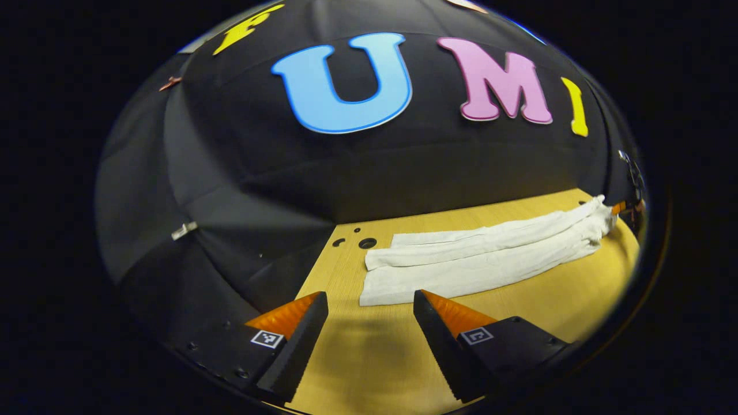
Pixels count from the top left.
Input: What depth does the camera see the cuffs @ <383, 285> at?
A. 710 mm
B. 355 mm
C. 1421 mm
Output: B.
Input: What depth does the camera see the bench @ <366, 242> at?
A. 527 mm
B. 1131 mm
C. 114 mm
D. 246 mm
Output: A.
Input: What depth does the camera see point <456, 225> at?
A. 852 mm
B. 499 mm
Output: B.
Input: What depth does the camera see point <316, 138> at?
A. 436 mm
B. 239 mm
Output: A.
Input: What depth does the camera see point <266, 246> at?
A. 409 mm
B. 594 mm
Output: B.
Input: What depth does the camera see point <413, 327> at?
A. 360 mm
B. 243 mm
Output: B.
